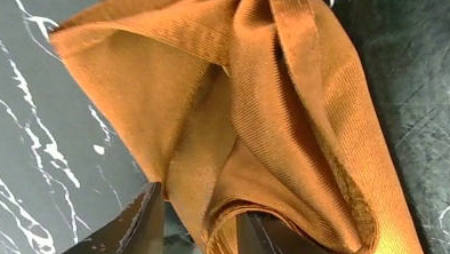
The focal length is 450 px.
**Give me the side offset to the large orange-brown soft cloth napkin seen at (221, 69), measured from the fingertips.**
right: 0.3 inches

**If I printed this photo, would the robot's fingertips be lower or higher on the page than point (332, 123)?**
lower

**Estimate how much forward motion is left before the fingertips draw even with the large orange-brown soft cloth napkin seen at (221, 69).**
0.9 inches

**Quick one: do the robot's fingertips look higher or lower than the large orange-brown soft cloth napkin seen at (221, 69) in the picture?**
lower

